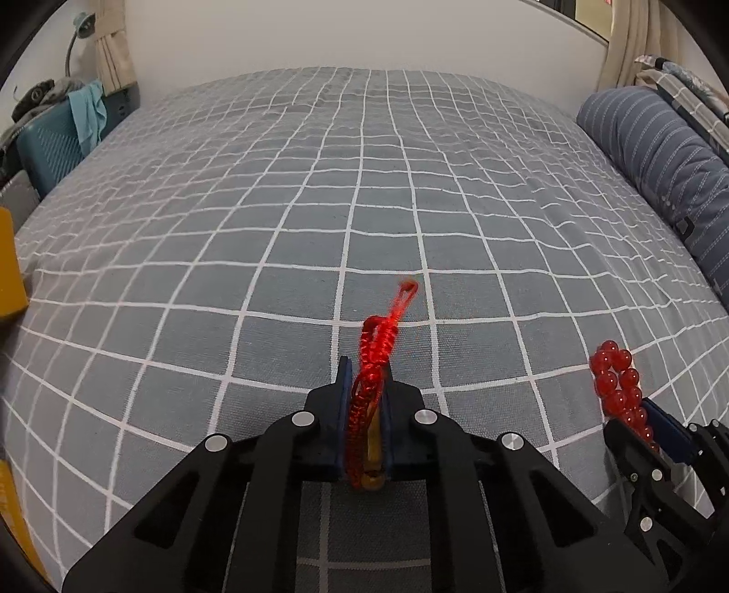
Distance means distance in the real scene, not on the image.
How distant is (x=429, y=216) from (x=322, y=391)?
16.4 centimetres

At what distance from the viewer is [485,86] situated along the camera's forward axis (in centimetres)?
55.2

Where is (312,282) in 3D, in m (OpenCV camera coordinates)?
(-0.028, -0.010, 0.155)

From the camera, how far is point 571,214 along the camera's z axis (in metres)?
0.248

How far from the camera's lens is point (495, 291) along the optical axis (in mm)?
156

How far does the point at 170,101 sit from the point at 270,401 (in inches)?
36.89

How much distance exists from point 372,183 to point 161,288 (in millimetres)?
196

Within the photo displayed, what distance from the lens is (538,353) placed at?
0.127 m

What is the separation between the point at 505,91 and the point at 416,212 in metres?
0.726

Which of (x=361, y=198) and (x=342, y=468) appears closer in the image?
(x=342, y=468)

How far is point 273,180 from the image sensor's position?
0.804 feet

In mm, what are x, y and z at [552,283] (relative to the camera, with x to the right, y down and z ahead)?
(133, -11, 163)

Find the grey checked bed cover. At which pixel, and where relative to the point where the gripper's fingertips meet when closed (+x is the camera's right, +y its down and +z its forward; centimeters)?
[364, 205], offset (0.2, -10.9, 8.4)

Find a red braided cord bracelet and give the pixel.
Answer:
(375, 360)

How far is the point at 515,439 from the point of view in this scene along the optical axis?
0.064 m

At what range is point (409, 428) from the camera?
76mm

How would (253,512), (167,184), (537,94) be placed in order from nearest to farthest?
(253,512) < (167,184) < (537,94)

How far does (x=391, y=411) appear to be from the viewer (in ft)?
0.272

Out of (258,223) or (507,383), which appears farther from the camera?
(258,223)
